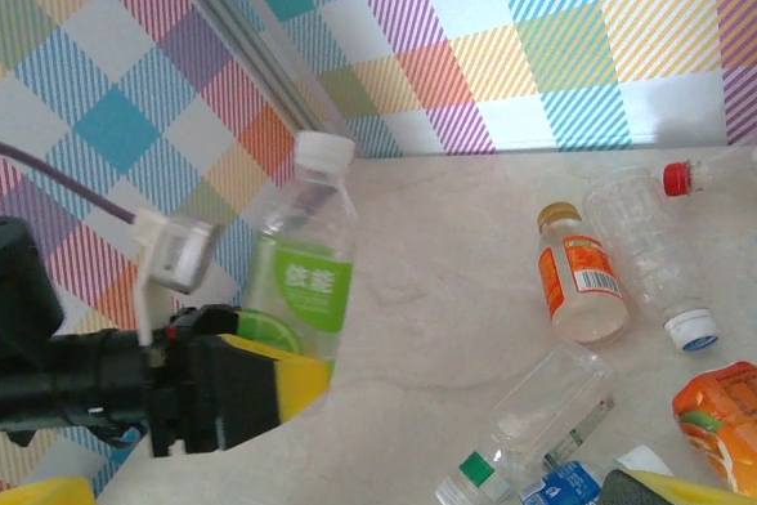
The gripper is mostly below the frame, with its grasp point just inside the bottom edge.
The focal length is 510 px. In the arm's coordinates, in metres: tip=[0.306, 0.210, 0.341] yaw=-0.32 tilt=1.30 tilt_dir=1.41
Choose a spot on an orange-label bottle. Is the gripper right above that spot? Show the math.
Orange-label bottle: pixel (577, 276)
Going straight down, the gripper lands: below the picture
Error right in the picture ≈ 0.073 m
Error up in the picture ≈ 0.276 m
Picture right, in the arm's axes = (cos(yaw), sin(yaw)) = (cos(-0.32), sin(-0.32)) = (0.949, -0.315)
Picture up, in the arm's axes = (-sin(yaw), cos(yaw)) = (0.315, 0.949)
Move = error right × picture right + error up × picture up = 0.073 × (0.949, -0.315) + 0.276 × (0.315, 0.949) = (0.156, 0.239) m
Goal = tip + move = (0.306, 0.210) + (0.156, 0.239) = (0.462, 0.449) m
Length of the move = √(0.156² + 0.239²) = 0.285 m
Lined up (within 0.02 m)? 0.285 ≥ 0.02, so no
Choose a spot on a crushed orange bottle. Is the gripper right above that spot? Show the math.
Crushed orange bottle: pixel (719, 424)
Going straight down, the gripper lands: below the picture
Error right in the picture ≈ 0.106 m
Error up in the picture ≈ 0.126 m
Picture right, in the arm's axes = (cos(yaw), sin(yaw)) = (cos(-0.32), sin(-0.32)) = (0.949, -0.315)
Picture up, in the arm's axes = (-sin(yaw), cos(yaw)) = (0.315, 0.949)
Move = error right × picture right + error up × picture up = 0.106 × (0.949, -0.315) + 0.126 × (0.315, 0.949) = (0.140, 0.086) m
Goal = tip + move = (0.306, 0.210) + (0.140, 0.086) = (0.446, 0.296) m
Length of the move = √(0.140² + 0.086²) = 0.164 m
Lined up (within 0.02 m)? 0.164 ≥ 0.02, so no
